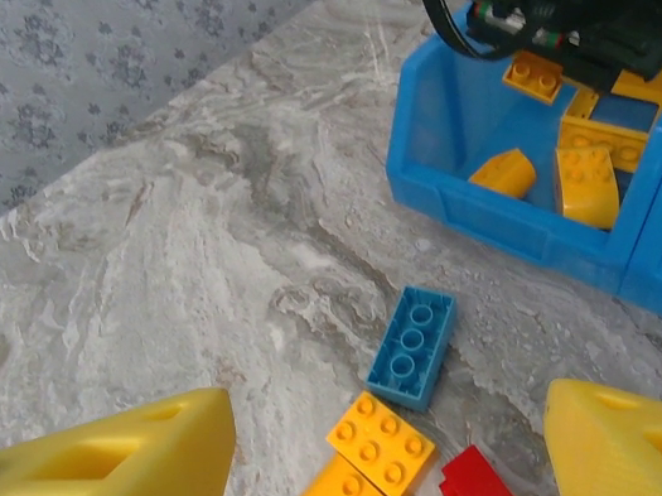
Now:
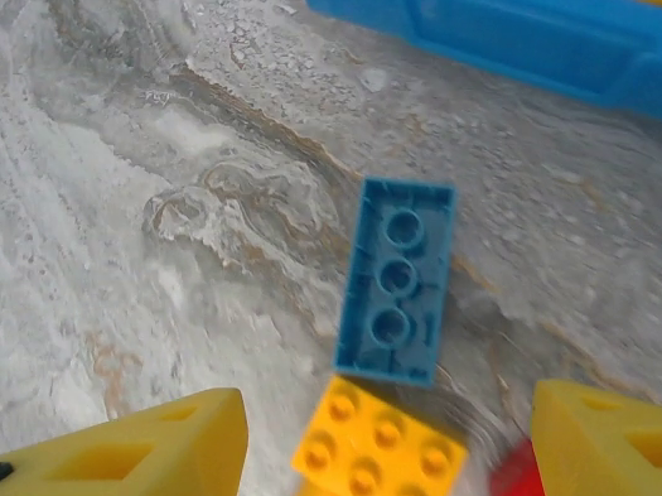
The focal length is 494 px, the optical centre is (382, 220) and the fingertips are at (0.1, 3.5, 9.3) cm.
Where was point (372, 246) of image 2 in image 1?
[402, 323]
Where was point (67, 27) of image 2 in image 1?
[257, 194]
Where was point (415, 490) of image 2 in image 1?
[398, 464]
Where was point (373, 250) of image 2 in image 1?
[402, 325]
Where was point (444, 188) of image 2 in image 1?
[448, 297]
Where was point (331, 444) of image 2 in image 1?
[353, 428]
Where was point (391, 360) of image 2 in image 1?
[400, 384]
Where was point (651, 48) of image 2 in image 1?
[553, 232]
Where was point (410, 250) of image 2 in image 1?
[423, 327]
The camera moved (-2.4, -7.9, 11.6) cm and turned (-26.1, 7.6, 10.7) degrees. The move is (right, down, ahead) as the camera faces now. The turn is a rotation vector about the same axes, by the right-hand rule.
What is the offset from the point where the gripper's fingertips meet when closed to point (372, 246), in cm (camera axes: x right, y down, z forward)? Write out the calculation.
Same point in image 1: (402, 323)
Lens distortion: small
Without the rotation = (402, 323) rotated by (26.1, -7.6, -10.7) degrees = (333, 96)
Shift in y = 96 - 246 = -150 px
Pixels from centre = 96 - 220 = -124 px
Depth = (focal length · move down - pixels from centre · move ahead) / shift = (494 · (-7.9) - (-124) · 11.6) / (-150) = (-3902.6 - (-1438.4)) / (-150) = -2464.2 / (-150) = 16.4 cm
Right of the camera = (x - centre x) · depth / focal length = (372 - 382) · 16.4 / 494 = -0.3 cm
Down from the camera = (y - centre y) · depth / focal length = (246 - 220) · 16.4 / 494 = 0.9 cm
Offset = (right, down, depth) - fingertips = (-0.3, 0.9, 16.4) - (0.1, 3.5, 9.3) = (-0.4, -2.6, 7.1) cm
Would closing now pinch that exact spot? no
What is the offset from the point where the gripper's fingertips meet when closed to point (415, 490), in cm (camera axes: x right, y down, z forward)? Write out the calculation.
Same point in image 1: (398, 464)
Lens distortion: small
Without the rotation = (398, 464) rotated by (26.1, -7.6, -10.7) degrees = (354, 222)
Shift in y = 222 - 490 = -268 px
Pixels from centre = 222 - 220 = 2 px
Depth = (focal length · move down - pixels from centre · move ahead) / shift = (494 · (-7.9) - 2 · 11.6) / (-268) = (-3902.6 - 23.2) / (-268) = -3925.8 / (-268) = 14.6 cm
Right of the camera = (x - centre x) · depth / focal length = (415 - 382) · 14.6 / 494 = 1.0 cm
Down from the camera = (y - centre y) · depth / focal length = (490 - 220) · 14.6 / 494 = 8.0 cm
Offset = (right, down, depth) - fingertips = (1.0, 8.0, 14.6) - (0.1, 3.5, 9.3) = (0.9, 4.5, 5.3) cm
Would closing now pinch that exact spot? no
